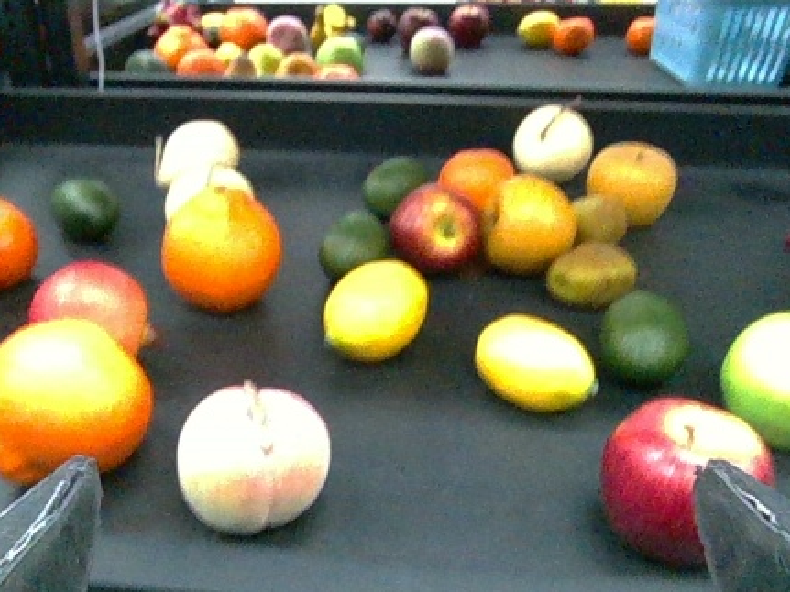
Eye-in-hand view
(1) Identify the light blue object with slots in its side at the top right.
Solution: It looks like a plastic basket.
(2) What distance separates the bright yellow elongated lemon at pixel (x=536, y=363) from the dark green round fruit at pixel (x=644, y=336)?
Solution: Looks like 8.7cm.
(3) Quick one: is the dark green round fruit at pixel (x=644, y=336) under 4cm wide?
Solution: No.
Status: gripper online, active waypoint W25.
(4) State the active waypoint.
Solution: Waypoint W25.
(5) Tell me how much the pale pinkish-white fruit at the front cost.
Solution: I can't tell what it cost from the photo.
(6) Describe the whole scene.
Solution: Many fruits in assorted colours are spread across a dark surface, with parts of a gripper showing at the bottom corners. Behind a dark raised edge, more fruit sits on another dark surface, along with a blue container.
